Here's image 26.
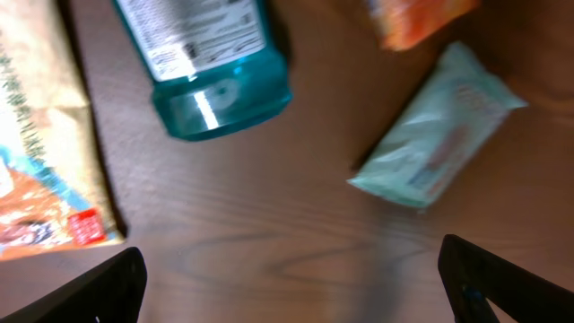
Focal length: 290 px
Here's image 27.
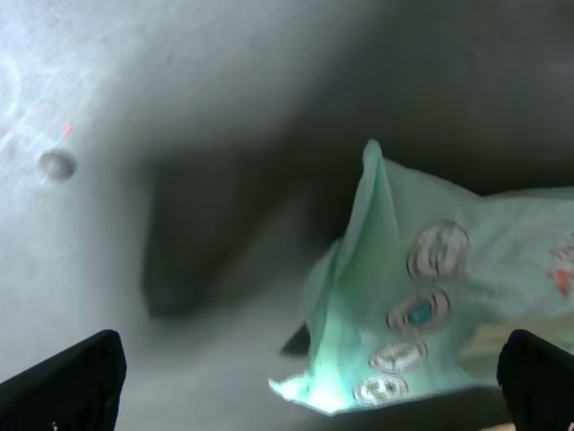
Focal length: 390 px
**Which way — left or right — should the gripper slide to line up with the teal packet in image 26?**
right

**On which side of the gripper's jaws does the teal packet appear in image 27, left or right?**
right

